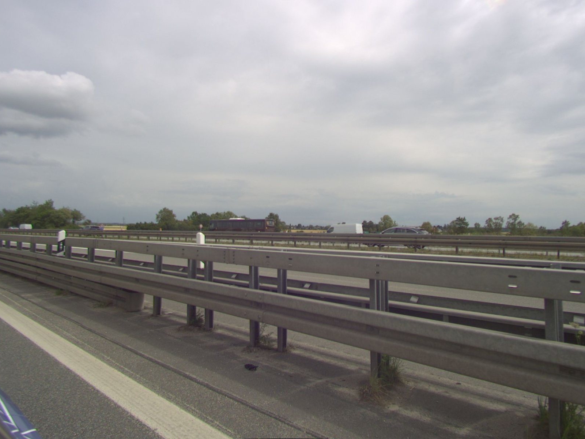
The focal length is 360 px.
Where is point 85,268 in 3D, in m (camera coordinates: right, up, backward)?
(-3.76, -0.87, -6.59)

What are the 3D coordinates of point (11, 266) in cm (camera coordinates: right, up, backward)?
(-797, -128, -1027)

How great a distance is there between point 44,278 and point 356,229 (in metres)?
39.7

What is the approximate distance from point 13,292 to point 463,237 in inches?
679

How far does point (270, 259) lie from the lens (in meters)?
15.5

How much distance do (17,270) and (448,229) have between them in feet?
70.7

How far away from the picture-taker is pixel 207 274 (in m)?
11.0

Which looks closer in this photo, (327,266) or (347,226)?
(327,266)

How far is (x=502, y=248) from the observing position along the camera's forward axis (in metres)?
16.3

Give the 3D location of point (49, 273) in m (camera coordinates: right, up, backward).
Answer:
(-5.56, -1.21, -8.31)

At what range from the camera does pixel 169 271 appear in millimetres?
11771

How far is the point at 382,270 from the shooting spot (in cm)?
1189

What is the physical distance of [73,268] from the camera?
724cm

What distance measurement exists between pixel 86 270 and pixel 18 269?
5076 mm

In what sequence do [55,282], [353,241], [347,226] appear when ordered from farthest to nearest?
[347,226]
[353,241]
[55,282]

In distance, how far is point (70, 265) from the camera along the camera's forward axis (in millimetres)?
7166

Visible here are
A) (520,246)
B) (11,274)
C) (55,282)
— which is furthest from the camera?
(520,246)

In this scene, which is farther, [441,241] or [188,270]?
[441,241]

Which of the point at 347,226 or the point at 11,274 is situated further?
the point at 347,226

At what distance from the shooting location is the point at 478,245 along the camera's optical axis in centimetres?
1686

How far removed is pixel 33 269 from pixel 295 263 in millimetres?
8263

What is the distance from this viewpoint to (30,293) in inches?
316

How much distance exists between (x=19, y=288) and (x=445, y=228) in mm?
21695
